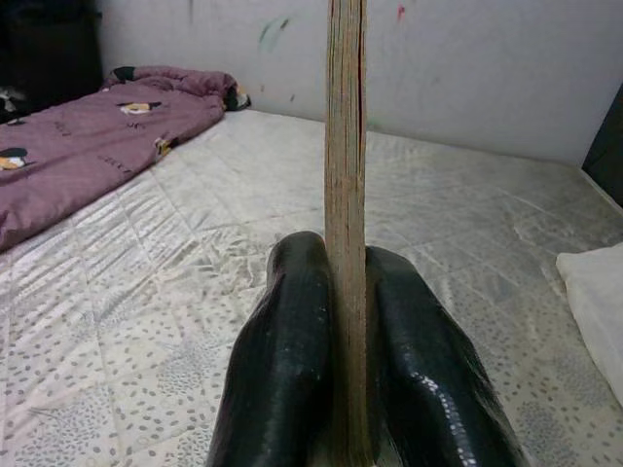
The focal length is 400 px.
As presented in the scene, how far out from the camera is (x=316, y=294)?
6.8cm

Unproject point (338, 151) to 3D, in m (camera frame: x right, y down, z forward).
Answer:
(0.005, -0.017, 0.085)

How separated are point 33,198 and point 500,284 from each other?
0.891m

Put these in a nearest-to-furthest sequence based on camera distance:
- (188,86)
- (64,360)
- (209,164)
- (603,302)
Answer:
(64,360)
(603,302)
(209,164)
(188,86)

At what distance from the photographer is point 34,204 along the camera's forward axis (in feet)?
2.400

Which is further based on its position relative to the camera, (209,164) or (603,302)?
(209,164)

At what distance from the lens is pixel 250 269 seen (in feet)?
2.246

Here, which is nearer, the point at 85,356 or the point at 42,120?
the point at 85,356

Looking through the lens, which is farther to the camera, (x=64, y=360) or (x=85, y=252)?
(x=85, y=252)

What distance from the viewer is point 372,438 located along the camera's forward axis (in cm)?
6.8

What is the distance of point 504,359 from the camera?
0.575 metres

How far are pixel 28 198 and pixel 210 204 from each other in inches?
13.15

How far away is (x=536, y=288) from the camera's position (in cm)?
73.2

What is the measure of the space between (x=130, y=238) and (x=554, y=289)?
31.19 inches

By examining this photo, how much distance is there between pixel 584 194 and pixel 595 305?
0.673 m

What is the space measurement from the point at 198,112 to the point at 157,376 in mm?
1017

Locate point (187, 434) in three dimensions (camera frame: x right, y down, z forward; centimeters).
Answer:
(-13.8, 22.1, 43.1)

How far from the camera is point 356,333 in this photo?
0.235 feet

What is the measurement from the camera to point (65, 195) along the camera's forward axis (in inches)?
31.02

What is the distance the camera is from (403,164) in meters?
1.189

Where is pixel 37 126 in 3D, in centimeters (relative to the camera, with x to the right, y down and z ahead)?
(-76.0, -29.0, 108.4)

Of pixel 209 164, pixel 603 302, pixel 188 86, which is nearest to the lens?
pixel 603 302

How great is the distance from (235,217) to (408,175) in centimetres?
54.1
